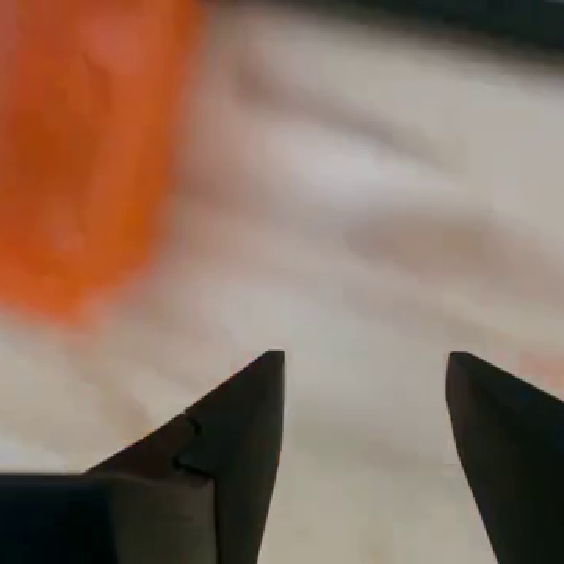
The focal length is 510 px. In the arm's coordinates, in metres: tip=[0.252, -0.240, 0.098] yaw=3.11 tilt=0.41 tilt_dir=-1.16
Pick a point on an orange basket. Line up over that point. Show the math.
Orange basket: pixel (7, 141)
Going straight down, the gripper lands at: (390, 330)
Error right in the image: about -0.177 m
Error up in the image: about 0.087 m
Image right, in the arm's axes = (cos(yaw), sin(yaw)) = (cos(3.11), sin(3.11)) = (-1.000, 0.032)
Image up, in the arm's axes = (-sin(yaw), cos(yaw)) = (-0.032, -1.000)
Move = error right * image right + error up * image up = -0.177 * (-1.000, 0.032) + 0.087 * (-0.032, -1.000) = (0.174, -0.093) m
Goal = tip + move = (0.252, -0.240) + (0.174, -0.093) = (0.426, -0.333) m
Length of the move = sqrt(0.174^2 + (-0.093)^2) = 0.197 m
Lined up already (within 0.02 m)? 0.197 >= 0.02, so no
